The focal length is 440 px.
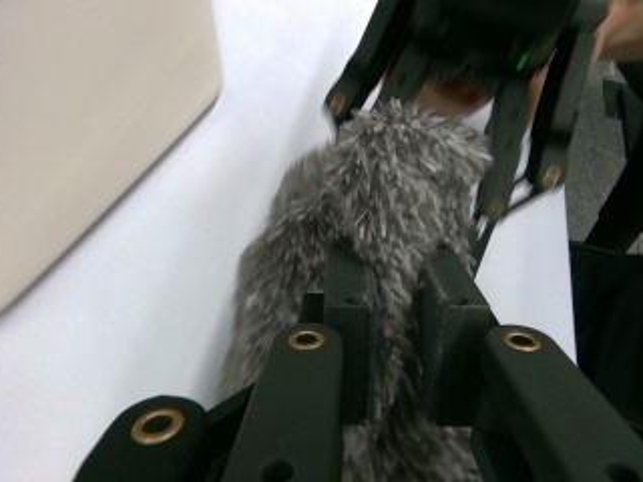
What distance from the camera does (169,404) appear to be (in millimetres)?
62

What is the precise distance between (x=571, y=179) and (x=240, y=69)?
1.08m

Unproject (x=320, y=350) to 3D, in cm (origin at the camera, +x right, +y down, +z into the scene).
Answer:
(0.0, 1.7, 6.8)

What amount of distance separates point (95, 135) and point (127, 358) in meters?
0.12

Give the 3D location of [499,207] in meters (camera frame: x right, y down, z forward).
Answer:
(0.065, -0.012, 0.157)

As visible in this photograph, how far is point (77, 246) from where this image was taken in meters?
0.28

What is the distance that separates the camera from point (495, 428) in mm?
69

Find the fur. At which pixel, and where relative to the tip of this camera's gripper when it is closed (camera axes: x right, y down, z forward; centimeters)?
(374,191), offset (-0.5, -1.8, -1.8)

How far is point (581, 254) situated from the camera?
1.444ft

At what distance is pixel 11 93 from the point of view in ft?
0.62

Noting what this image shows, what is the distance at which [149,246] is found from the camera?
0.919ft

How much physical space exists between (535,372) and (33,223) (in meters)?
0.25

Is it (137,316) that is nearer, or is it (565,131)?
(565,131)

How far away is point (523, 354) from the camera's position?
6.6cm

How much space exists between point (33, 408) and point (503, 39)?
0.28 m

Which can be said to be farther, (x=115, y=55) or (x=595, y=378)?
(x=595, y=378)

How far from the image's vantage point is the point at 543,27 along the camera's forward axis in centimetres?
14.2

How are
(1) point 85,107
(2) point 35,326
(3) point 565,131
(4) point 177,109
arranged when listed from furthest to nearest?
(4) point 177,109 > (2) point 35,326 > (1) point 85,107 > (3) point 565,131
